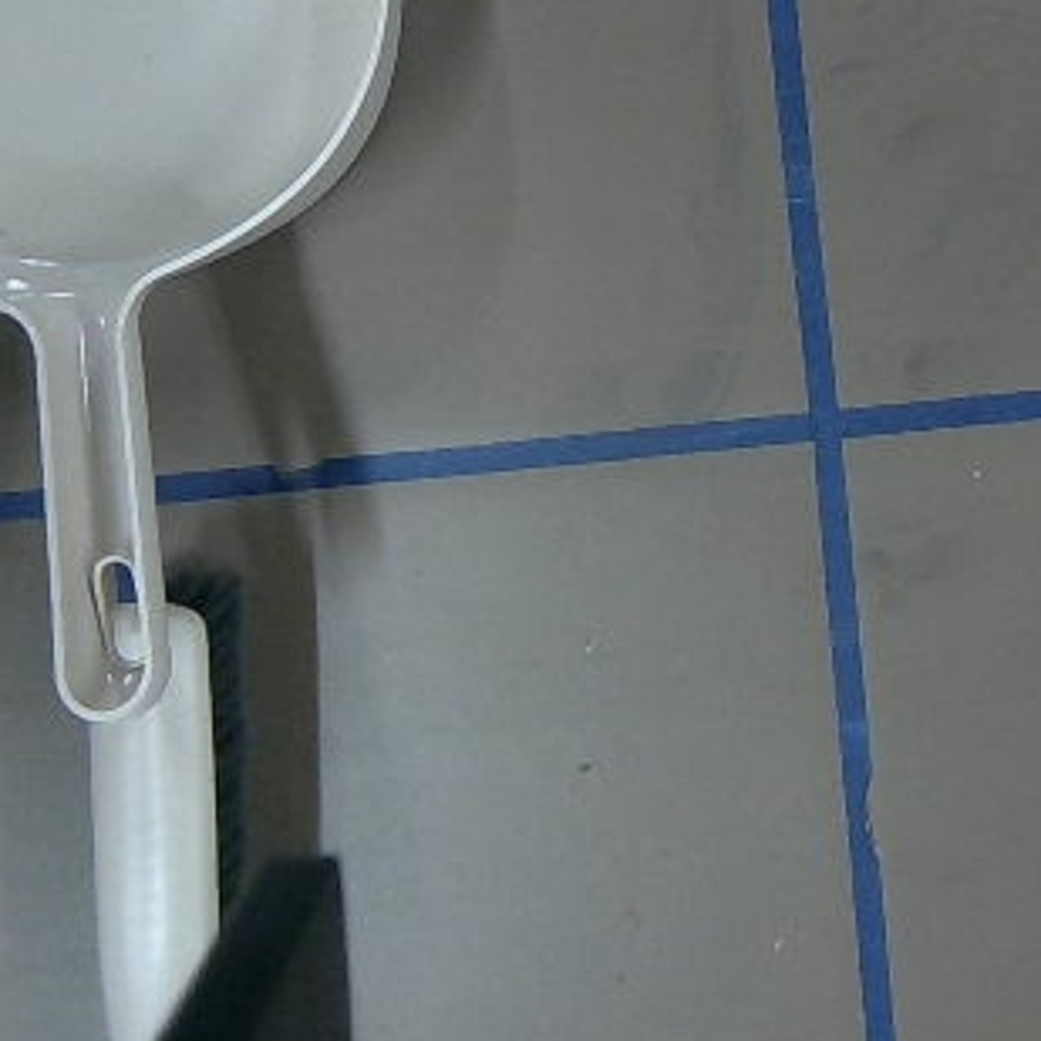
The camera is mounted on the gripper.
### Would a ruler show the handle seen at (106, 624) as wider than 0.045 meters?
no

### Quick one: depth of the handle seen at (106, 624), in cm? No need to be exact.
approx. 46 centimeters

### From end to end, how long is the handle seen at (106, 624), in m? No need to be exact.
approx. 0.13 meters

